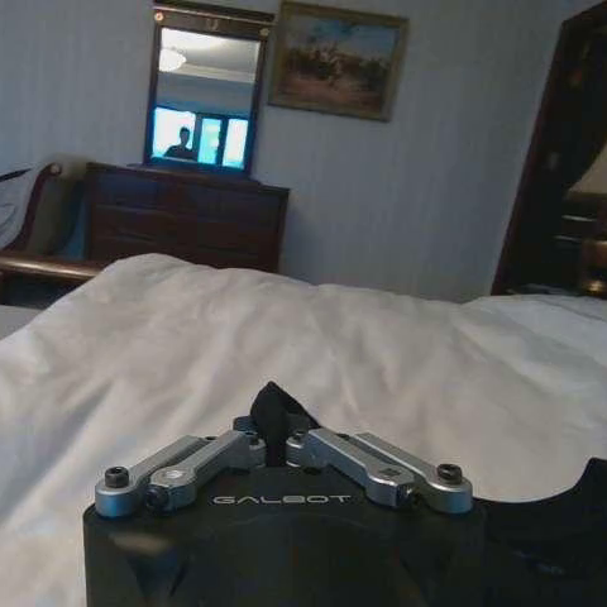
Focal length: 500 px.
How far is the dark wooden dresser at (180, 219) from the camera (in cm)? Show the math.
Real size ~ 110.7 cm
Edges: (89, 211), (282, 228)
Size in pixels = sqrt((282 - 89)**2 + (228 - 211)**2) = 194 px
Depth = focal length * real size / size in pixels = 500 * 110.7 / 194 = 285.3 cm
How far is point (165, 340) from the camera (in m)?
0.765
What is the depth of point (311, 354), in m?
0.767
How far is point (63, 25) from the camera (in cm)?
305.1
